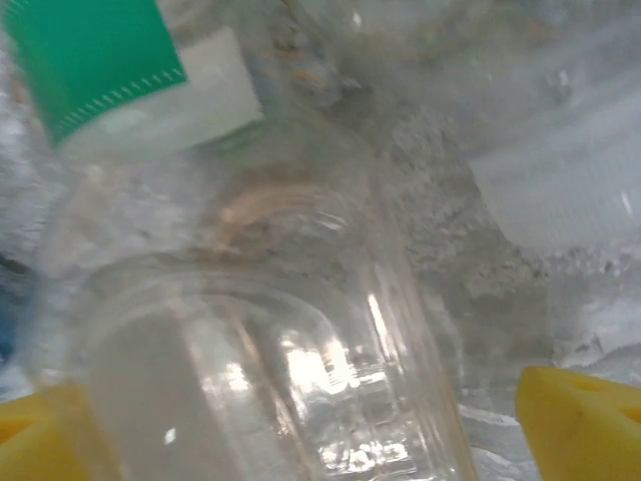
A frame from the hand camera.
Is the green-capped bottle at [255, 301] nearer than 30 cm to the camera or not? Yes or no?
Yes
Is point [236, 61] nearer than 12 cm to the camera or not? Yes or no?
Yes
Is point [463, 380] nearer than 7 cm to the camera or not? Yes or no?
No
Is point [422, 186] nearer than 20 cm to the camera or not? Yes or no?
Yes
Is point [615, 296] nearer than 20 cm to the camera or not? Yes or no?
Yes
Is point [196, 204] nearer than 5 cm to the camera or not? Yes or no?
No
